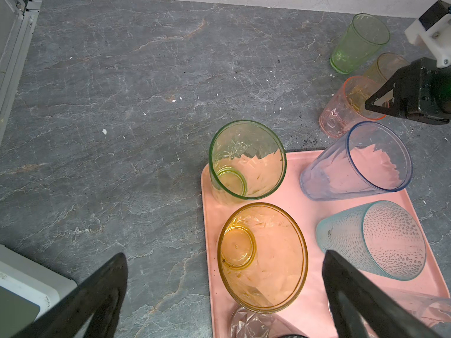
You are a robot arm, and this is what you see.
Find: distance between gripper tips and the salmon-pink tray at (x=307, y=314). I need it in centimetres.
28.5cm.
